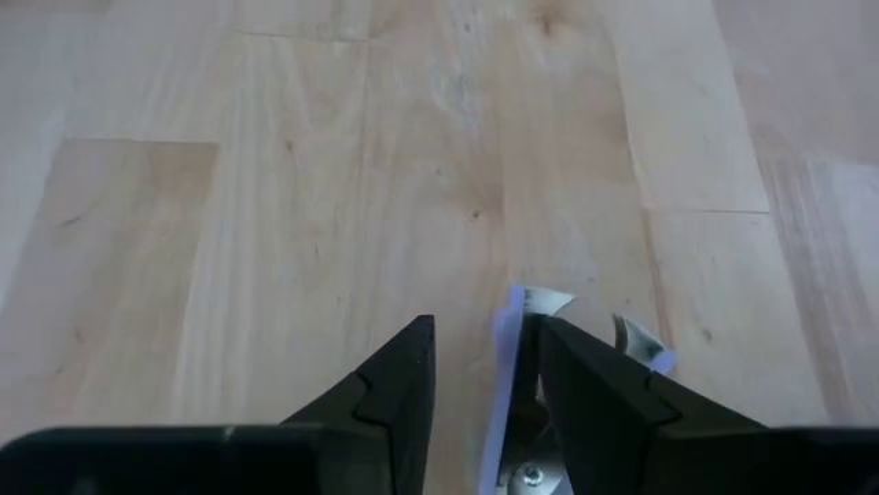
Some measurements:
> Find the left/right offset of the remover at pixel [511, 360] relative to the tips of the gripper. Measure in cm. Reply in plain English.
0.9 cm right to line up with the remover at pixel [511, 360].
> Robot, how far forward along the gripper's pointing direction is the remover at pixel [511, 360] from your fingertips, in cm? Tell me briefly.
Estimated 0.9 cm.
> on the wrist cam picture how far up or down is the remover at pixel [511, 360] from where the fingers aim
Measure in cm. Tell me briefly.
1.5 cm down relative to the gripper axis.
